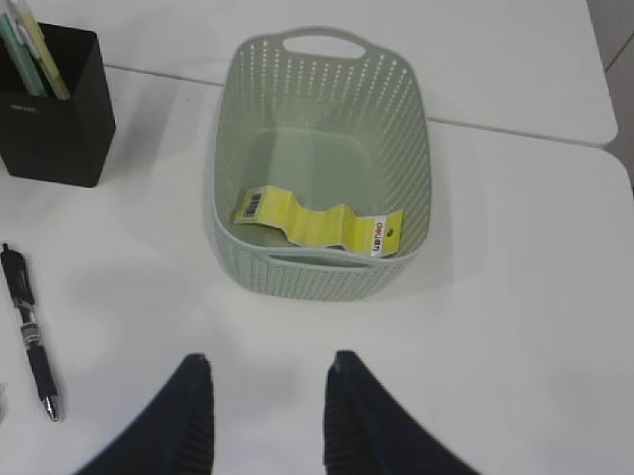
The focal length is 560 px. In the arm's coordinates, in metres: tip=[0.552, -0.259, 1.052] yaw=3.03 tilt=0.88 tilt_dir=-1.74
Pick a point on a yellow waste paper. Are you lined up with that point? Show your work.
Yellow waste paper: pixel (268, 205)
Spot straight below the gripper: (232, 471)
Gap right in the image ≈ 0.026 m
Gap up in the image ≈ 0.200 m
Image right, in the arm's axes = (cos(yaw), sin(yaw)) = (cos(3.03), sin(3.03)) = (-0.994, 0.111)
Image up, in the arm's axes = (-sin(yaw), cos(yaw)) = (-0.111, -0.994)
Move = gap right × image right + gap up × image up = 0.026 × (-0.994, 0.111) + 0.200 × (-0.111, -0.994) = (-0.048, -0.196) m
Goal = tip + move = (0.552, -0.259) + (-0.048, -0.196) = (0.504, -0.455) m
Length of the move = √((-0.048)² + (-0.196)²) = 0.202 m
Lined up (within 0.02 m)? 0.202 ≥ 0.02, so no
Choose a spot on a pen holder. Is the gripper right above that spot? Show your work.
Pen holder: pixel (50, 139)
Spot straight below the gripper: (232, 471)
Gap right in the image ≈ -0.142 m
Gap up in the image ≈ 0.234 m
Image right, in the arm's axes = (cos(yaw), sin(yaw)) = (cos(3.03), sin(3.03)) = (-0.994, 0.111)
Image up, in the arm's axes = (-sin(yaw), cos(yaw)) = (-0.111, -0.994)
Move = gap right × image right + gap up × image up = -0.142 × (-0.994, 0.111) + 0.234 × (-0.111, -0.994) = (0.115, -0.248) m
Goal = tip + move = (0.552, -0.259) + (0.115, -0.248) = (0.667, -0.507) m
Length of the move = √(0.115² + (-0.248)²) = 0.273 m
Lined up (within 0.02 m)? 0.273 ≥ 0.02, so no
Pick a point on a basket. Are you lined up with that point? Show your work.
Basket: pixel (323, 128)
Spot straight below the gripper: (232, 471)
Gap right in the image ≈ 0.081 m
Gap up in the image ≈ 0.301 m
Image right, in the arm's axes = (cos(yaw), sin(yaw)) = (cos(3.03), sin(3.03)) = (-0.994, 0.111)
Image up, in the arm's axes = (-sin(yaw), cos(yaw)) = (-0.111, -0.994)
Move = gap right × image right + gap up × image up = 0.081 × (-0.994, 0.111) + 0.301 × (-0.111, -0.994) = (-0.114, -0.290) m
Goal = tip + move = (0.552, -0.259) + (-0.114, -0.290) = (0.438, -0.549) m
Length of the move = √((-0.114)² + (-0.290)²) = 0.312 m
Lined up (within 0.02 m)? 0.312 ≥ 0.02, so no
